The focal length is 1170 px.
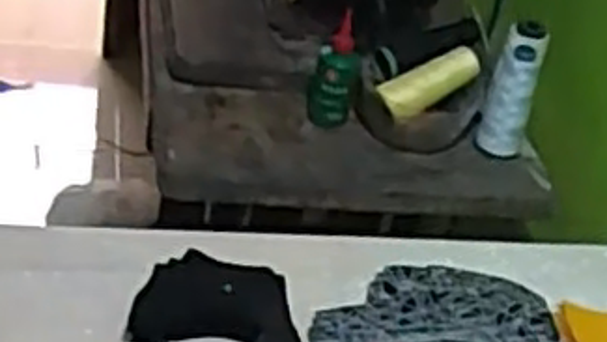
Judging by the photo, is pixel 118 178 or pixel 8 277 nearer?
pixel 8 277

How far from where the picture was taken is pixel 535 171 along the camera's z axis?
3.959ft

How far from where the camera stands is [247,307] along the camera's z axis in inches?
34.56

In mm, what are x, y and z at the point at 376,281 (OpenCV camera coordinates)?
(59, 90, 954)

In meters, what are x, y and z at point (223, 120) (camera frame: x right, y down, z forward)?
(-0.079, -0.049, 1.143)

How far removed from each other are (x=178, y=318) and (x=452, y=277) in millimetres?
228

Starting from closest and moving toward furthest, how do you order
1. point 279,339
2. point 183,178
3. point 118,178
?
point 279,339 < point 183,178 < point 118,178

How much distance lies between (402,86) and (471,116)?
0.080 m

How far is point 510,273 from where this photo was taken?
1012 millimetres

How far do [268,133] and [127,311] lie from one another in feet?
0.980

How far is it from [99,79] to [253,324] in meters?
1.866

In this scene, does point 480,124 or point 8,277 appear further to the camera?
point 480,124

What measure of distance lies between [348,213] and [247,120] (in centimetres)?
13.7

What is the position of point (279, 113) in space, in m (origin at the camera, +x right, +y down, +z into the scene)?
(-0.024, -0.057, 1.159)

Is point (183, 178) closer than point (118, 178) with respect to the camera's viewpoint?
Yes

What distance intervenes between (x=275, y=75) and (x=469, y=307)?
0.379m

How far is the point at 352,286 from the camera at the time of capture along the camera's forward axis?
0.951 metres

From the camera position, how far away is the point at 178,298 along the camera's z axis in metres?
0.885

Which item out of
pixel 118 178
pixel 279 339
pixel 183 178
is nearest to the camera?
pixel 279 339

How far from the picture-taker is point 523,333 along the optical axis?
91.4 centimetres

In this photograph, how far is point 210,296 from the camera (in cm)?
88.6

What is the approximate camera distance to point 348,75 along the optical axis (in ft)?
3.699

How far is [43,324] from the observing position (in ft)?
2.859
